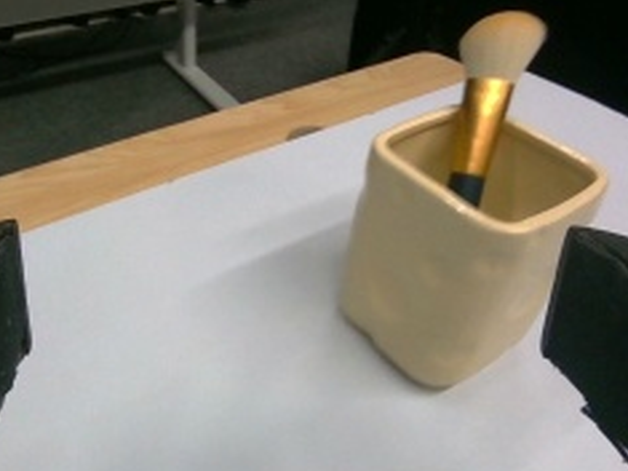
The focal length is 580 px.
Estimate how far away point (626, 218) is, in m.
0.41
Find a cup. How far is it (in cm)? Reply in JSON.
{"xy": [450, 263], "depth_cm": 24.0}
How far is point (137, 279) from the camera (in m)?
0.35
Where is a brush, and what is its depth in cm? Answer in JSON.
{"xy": [501, 41], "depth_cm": 26.5}
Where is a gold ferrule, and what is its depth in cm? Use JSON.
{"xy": [485, 100], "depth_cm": 27.3}
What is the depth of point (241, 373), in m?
0.30
